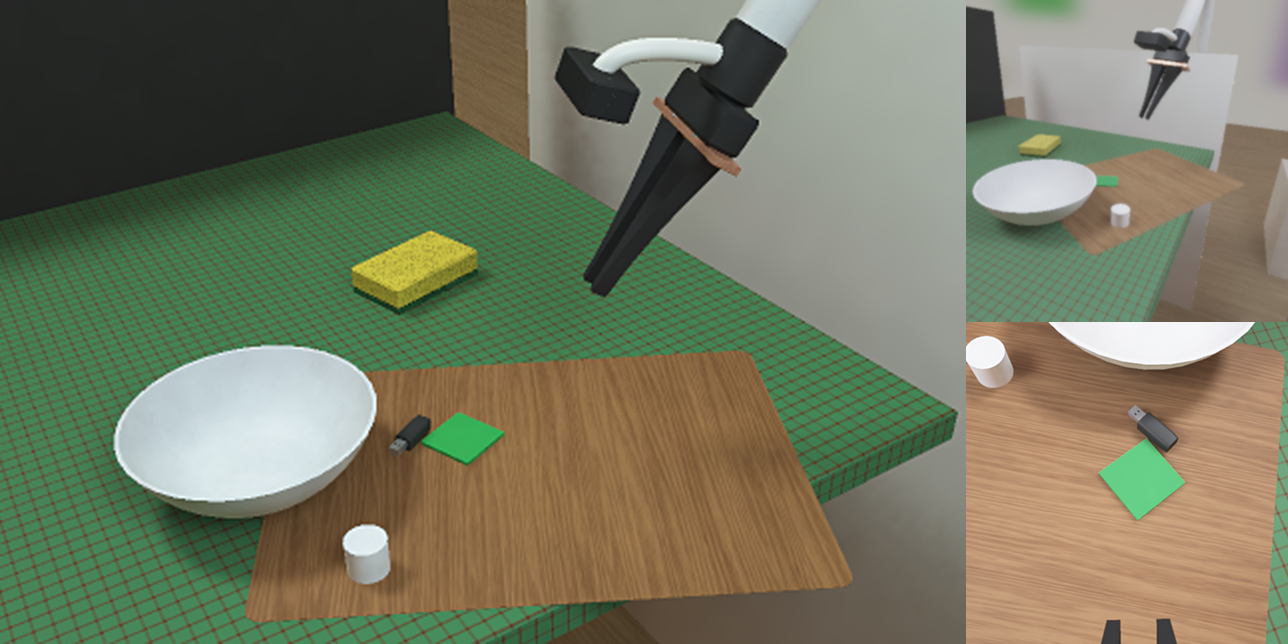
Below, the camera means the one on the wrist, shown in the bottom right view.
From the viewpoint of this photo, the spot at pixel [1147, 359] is 30.0 centimetres away.
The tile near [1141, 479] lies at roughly 27.2 centimetres from the camera.
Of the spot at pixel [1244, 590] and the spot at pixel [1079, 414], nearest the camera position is the spot at pixel [1244, 590].
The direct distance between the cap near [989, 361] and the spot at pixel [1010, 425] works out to 4.7 centimetres.
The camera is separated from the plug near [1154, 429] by 27.6 centimetres.
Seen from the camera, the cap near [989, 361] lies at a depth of 27.6 centimetres.
